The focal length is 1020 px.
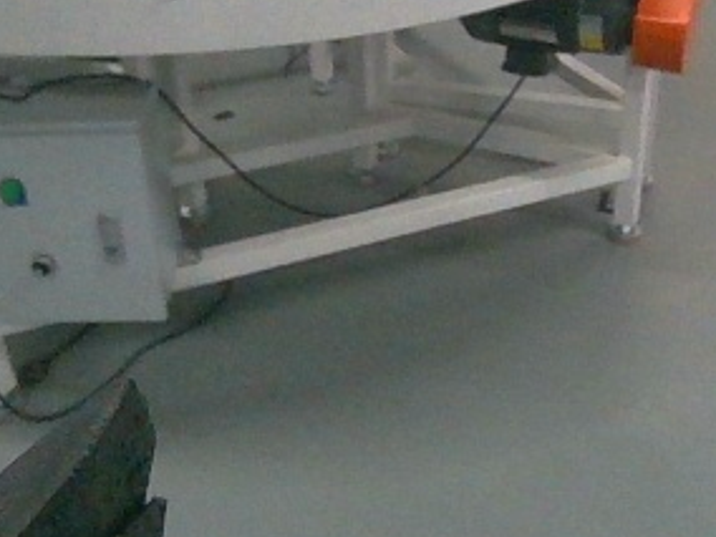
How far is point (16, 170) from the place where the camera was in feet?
4.53

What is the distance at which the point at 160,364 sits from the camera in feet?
5.61

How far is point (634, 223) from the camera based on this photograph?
6.211 feet

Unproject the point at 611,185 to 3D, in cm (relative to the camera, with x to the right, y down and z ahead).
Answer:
(50.3, -16.4, 198.3)

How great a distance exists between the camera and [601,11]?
1.53m

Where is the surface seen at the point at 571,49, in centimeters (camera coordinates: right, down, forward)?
(34.1, -35.2, 159.2)

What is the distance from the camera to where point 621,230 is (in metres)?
1.91

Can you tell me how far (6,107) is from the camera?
4.621ft

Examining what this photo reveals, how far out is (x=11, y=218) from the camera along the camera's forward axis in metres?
1.43

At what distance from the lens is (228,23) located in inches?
47.24

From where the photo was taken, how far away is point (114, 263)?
147.0cm
